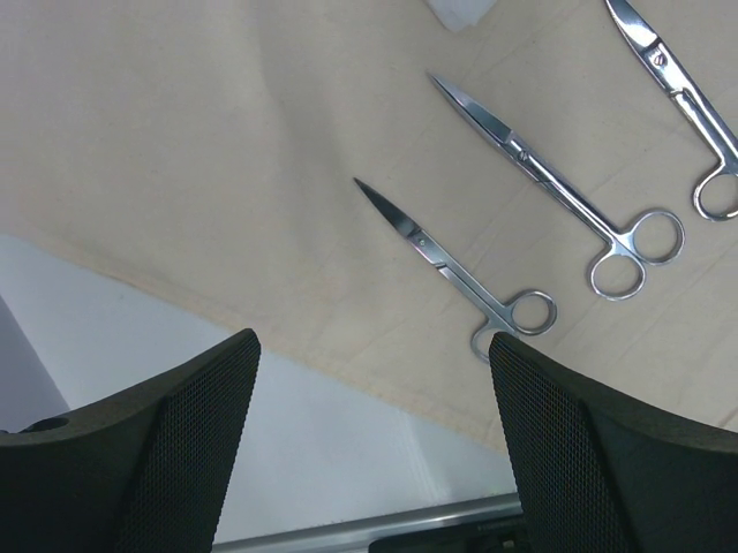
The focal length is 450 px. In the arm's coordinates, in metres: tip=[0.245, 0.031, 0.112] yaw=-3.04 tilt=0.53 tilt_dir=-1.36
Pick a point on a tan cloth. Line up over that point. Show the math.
Tan cloth: pixel (188, 141)
Where the gripper would land: (387, 256)
Error right in the image ≈ -0.100 m
Error up in the image ≈ 0.059 m
Image right, in the arm's axes = (cos(yaw), sin(yaw)) = (cos(-3.04), sin(-3.04)) = (-0.995, -0.101)
Image up, in the arm's axes = (-sin(yaw), cos(yaw)) = (0.101, -0.995)
Move = error right × image right + error up × image up = -0.100 × (-0.995, -0.101) + 0.059 × (0.101, -0.995) = (0.105, -0.049) m
Target = tip + move = (0.245, 0.031) + (0.105, -0.049) = (0.350, -0.018) m
Length of the move = √(0.105² + (-0.049)²) = 0.116 m
Lined up already (within 0.02 m)? 0.116 ≥ 0.02, so no
